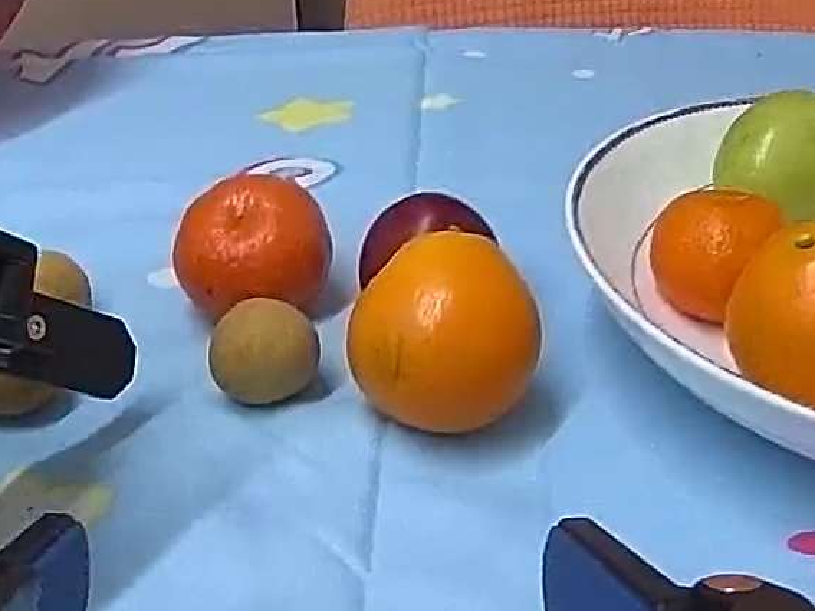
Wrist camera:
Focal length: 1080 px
[request] Suppose someone at the camera is told the tangerine seen at (x=441, y=342) is rightward of the green fruit seen at (x=785, y=148). Were they told the truth?
[reply] no
[request] If this photo were flipped top to bottom, would the green fruit seen at (x=785, y=148) appear to the left or right of the tangerine seen at (x=441, y=342)?
[reply] right
